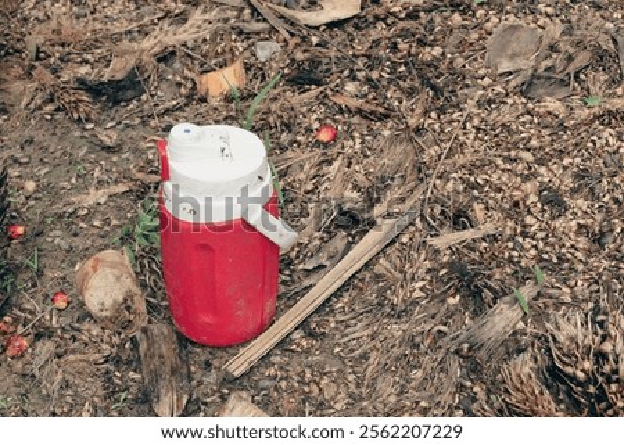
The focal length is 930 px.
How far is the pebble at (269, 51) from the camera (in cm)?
417.2
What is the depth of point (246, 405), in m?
3.287
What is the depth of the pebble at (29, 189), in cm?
385.2
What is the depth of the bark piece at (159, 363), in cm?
334.8
